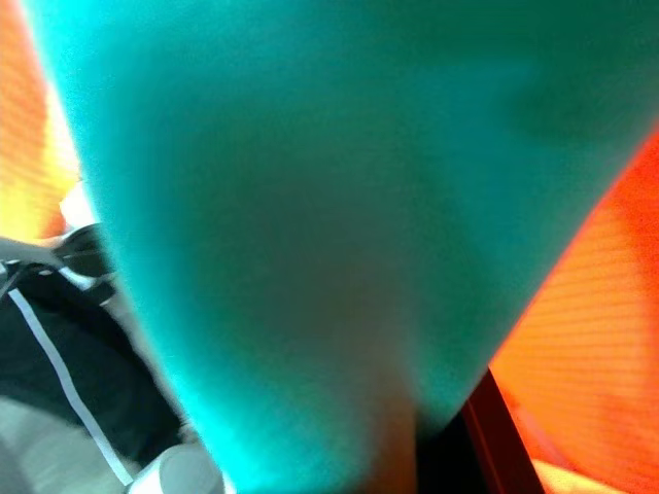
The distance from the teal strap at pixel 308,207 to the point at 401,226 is 1.5 centimetres.
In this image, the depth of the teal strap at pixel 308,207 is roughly 5.9 centimetres.
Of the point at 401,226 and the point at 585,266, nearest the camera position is the point at 401,226.
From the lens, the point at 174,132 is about 5.4 centimetres away.
